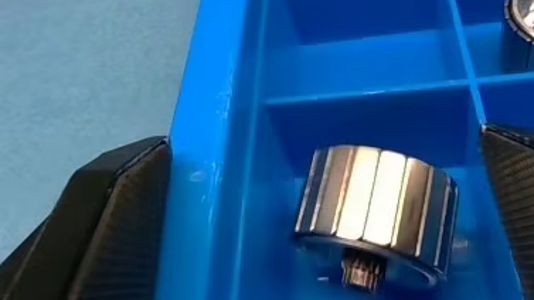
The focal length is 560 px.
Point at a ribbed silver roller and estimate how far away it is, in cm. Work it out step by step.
Location: (377, 212)
Opposite edges: (300, 205), (452, 235)
Size in pixels = √((452 - 300)² + (235 - 205)²) = 155 px
Actual size ≈ 3.2 cm
Distance = focal length · actual size / size in pixels = 560 · 3.2 / 155 = 11.6 cm
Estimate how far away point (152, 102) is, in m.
0.23
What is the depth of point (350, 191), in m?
0.12
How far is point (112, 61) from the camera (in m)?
0.25
